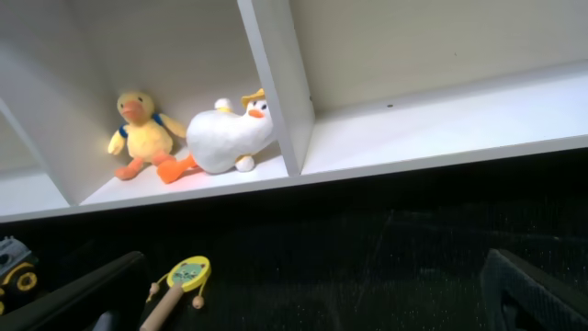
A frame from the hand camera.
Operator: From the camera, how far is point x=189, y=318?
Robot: 11.9 in.
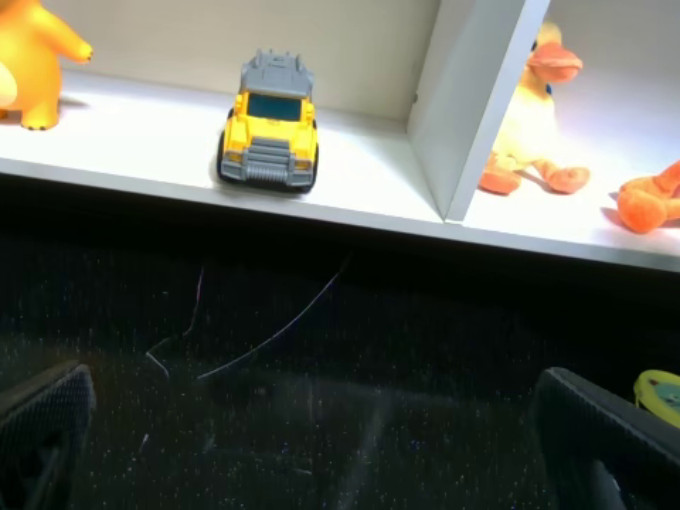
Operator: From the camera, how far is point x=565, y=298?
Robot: 17.4 in.
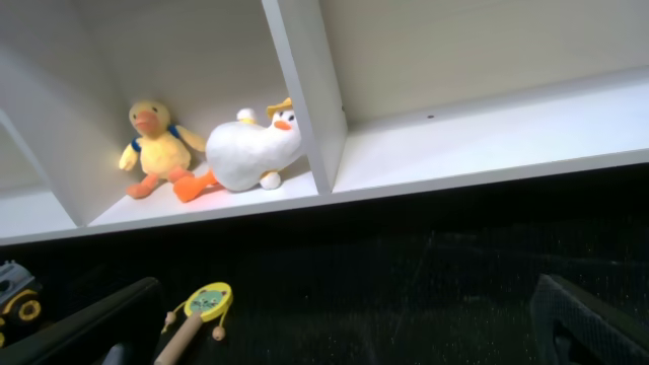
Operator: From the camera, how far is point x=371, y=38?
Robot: 16.7 in.
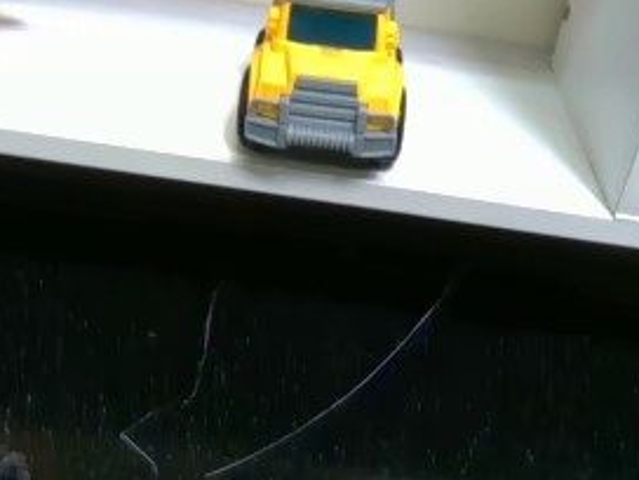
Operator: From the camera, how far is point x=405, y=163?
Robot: 12.3 in.
